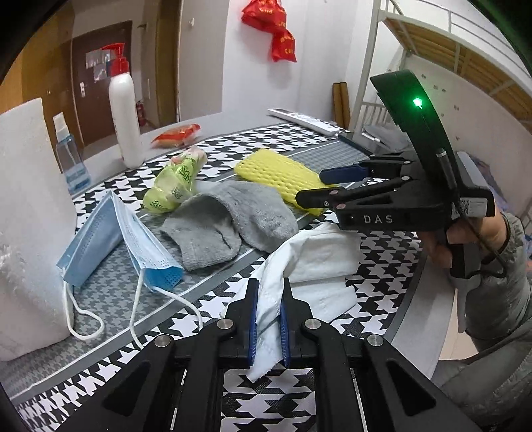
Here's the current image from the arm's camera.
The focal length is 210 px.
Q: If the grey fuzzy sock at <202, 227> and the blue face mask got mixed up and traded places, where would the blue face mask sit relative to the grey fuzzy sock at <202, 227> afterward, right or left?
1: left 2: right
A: 2
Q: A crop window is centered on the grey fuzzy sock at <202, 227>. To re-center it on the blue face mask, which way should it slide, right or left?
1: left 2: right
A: 1
